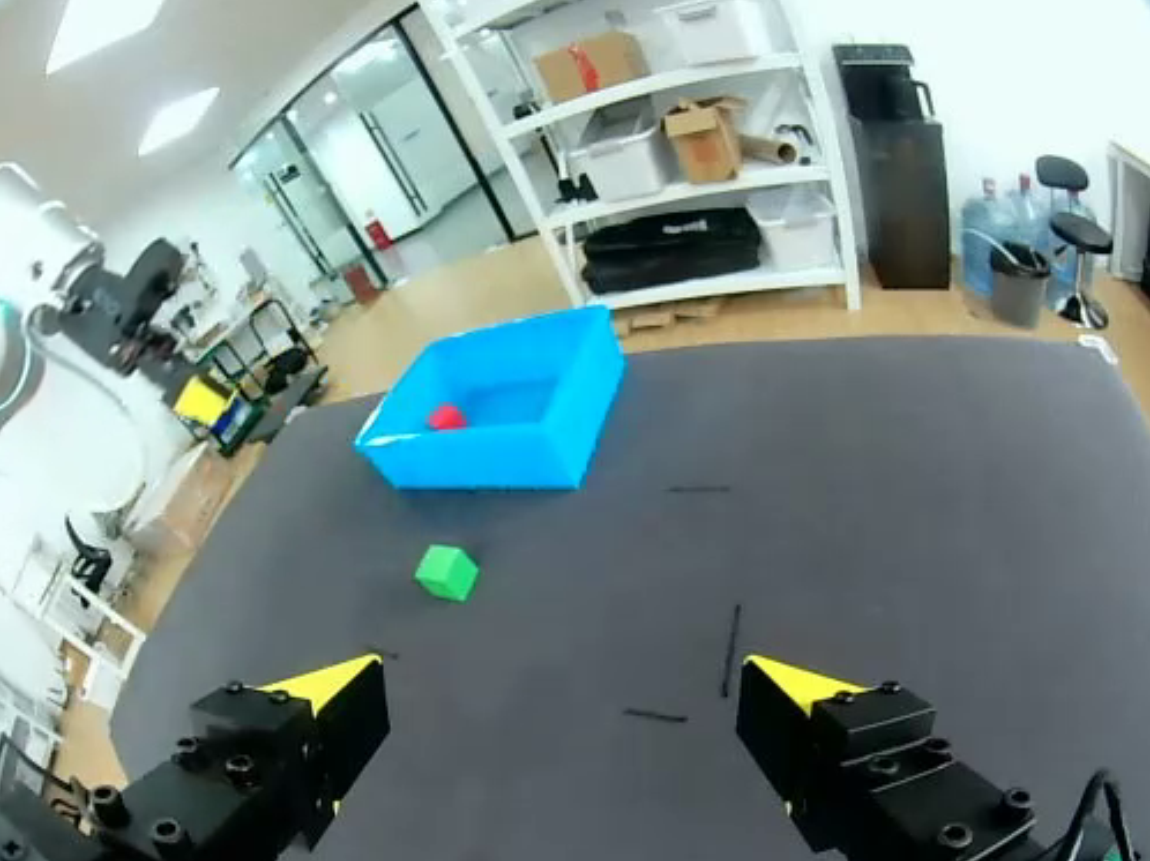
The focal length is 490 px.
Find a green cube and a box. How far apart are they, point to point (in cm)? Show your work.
Green cube: at (446, 573), depth ≈ 34.5 cm
Box: at (525, 451), depth ≈ 36.7 cm
Gap in the image plane ≈ 10.6 cm
Depth gap = 36.7 - 34.5 = 2.2 cm
Distance = sqrt(gap in the image plane^2 + depth gap^2) = sqrt(10.6^2 + 2.2^2) = 10.8 cm
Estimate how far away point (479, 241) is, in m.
3.514
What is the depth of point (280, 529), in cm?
54.0
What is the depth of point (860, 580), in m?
0.252
